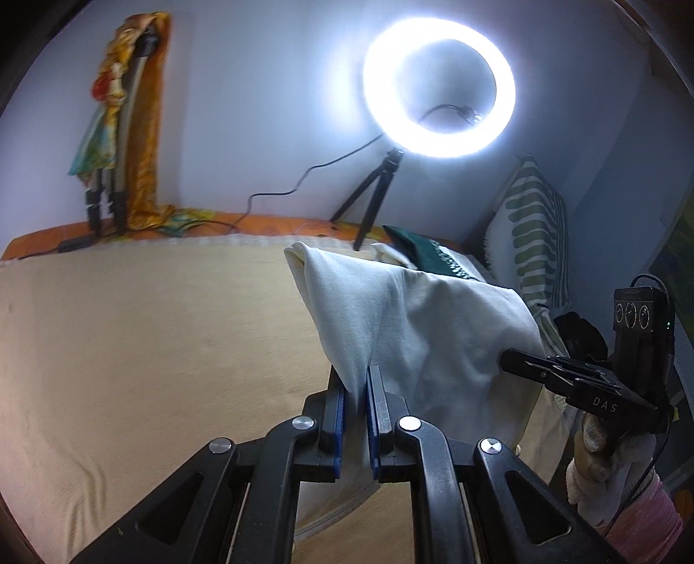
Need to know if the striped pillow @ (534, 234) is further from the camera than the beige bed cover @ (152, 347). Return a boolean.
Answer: true
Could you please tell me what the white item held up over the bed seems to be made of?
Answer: Soft fabric
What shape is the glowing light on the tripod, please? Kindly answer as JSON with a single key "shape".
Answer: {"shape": "ring"}
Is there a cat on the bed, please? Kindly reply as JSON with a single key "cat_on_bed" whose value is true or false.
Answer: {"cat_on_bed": false}
